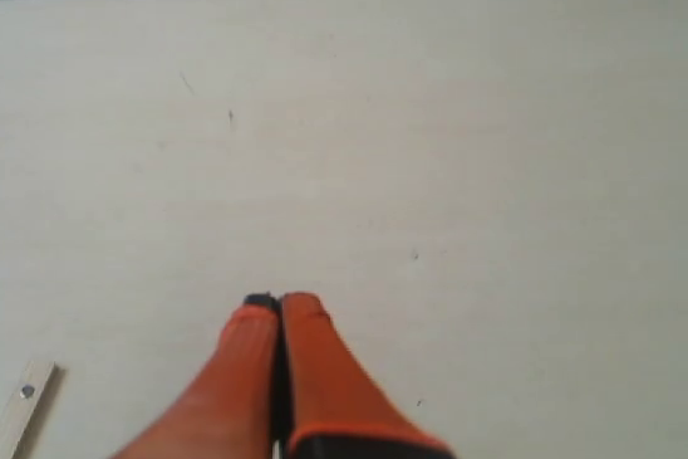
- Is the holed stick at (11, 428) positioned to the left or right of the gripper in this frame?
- left
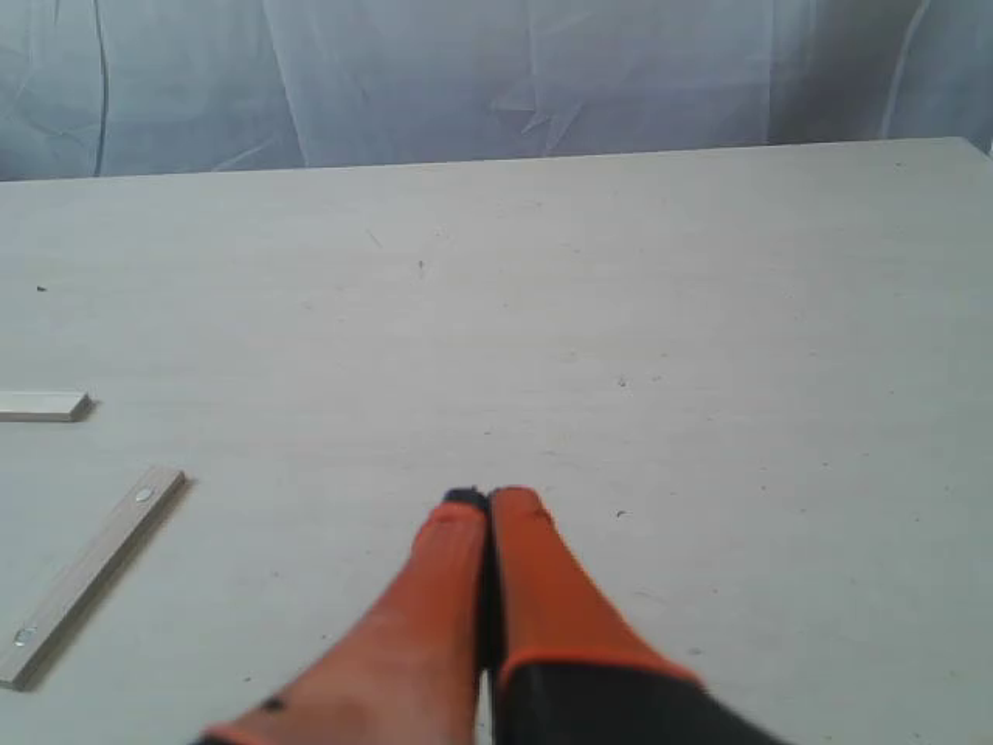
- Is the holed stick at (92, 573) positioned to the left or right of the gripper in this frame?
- left
